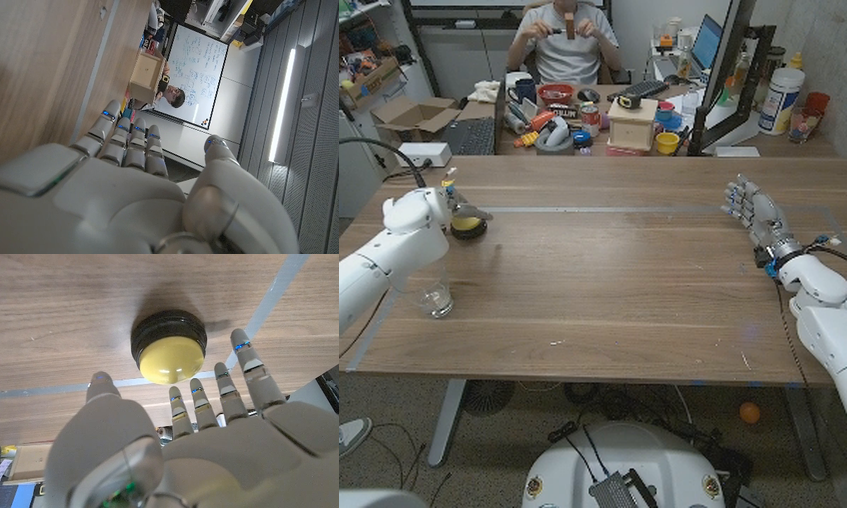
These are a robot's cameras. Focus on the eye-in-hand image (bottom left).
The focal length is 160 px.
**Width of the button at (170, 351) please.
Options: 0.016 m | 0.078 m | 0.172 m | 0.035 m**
0.078 m

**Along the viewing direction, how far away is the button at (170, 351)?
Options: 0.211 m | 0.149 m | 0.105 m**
0.149 m

